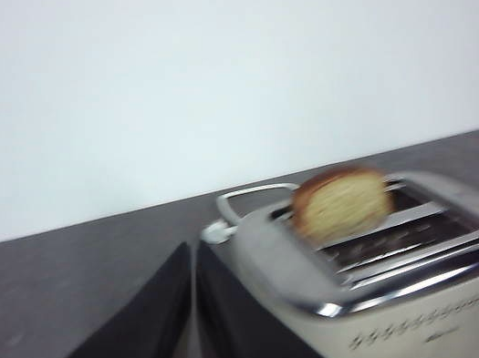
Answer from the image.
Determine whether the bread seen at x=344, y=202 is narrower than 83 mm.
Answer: yes
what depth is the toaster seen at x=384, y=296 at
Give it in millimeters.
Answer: Depth: 307 mm.
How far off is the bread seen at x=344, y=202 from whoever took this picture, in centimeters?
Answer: Roughly 39.2 cm.
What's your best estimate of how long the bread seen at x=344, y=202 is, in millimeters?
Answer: About 94 mm, I think.
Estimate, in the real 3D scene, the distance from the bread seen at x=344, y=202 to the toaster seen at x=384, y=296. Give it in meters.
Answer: About 0.104 m.
